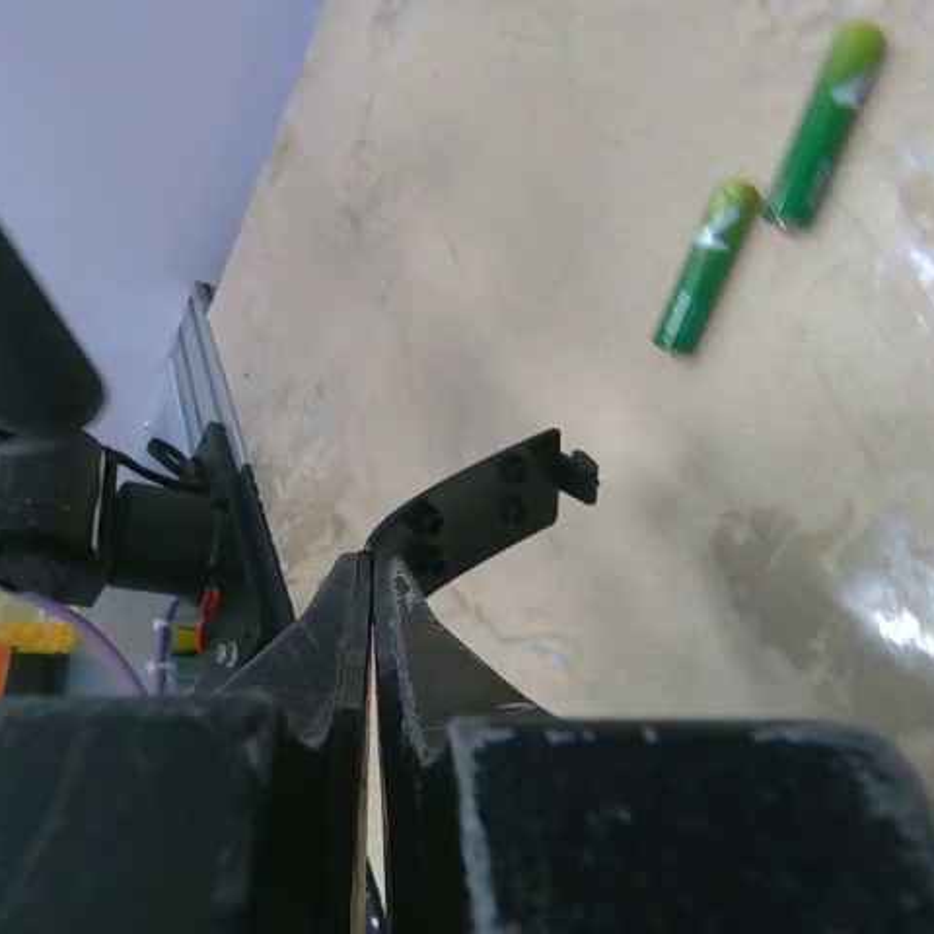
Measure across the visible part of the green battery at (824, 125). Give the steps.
True size ≈ 1.0 cm
Edges: (803, 116), (848, 135)
Apparent size = √((848 − 803)² + (135 − 116)²) = 49 px
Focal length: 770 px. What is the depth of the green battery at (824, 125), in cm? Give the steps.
Distance = focal length × true size / apparent size = 770 × 1.0 / 49 = 15.7 cm
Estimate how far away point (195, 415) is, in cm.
60.3
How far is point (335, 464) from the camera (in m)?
0.371
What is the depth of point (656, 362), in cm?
20.8
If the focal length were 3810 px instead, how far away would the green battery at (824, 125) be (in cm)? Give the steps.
Distance = focal length × true size / apparent size = 3810 × 1.0 / 49 = 77.8 cm
